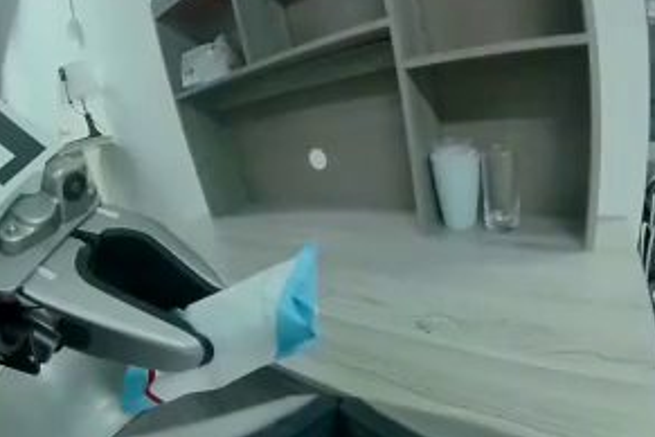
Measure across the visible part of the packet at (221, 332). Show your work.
Physical size ≈ 4.4 cm
Edges: (205, 300), (243, 375)
Size in the image = sqrt((243 - 205)^2 + (375 - 300)^2) = 84 px
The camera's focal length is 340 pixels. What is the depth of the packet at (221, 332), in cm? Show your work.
Distance from the camera = focal length * physical size / size in the image = 340 * 4.4 / 84 = 17.8 cm
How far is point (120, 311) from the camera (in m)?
0.150
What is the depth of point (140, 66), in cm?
105.6
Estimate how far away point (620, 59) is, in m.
0.392
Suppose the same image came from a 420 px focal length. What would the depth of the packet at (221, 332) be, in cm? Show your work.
Distance from the camera = focal length * physical size / size in the image = 420 * 4.4 / 84 = 22.0 cm
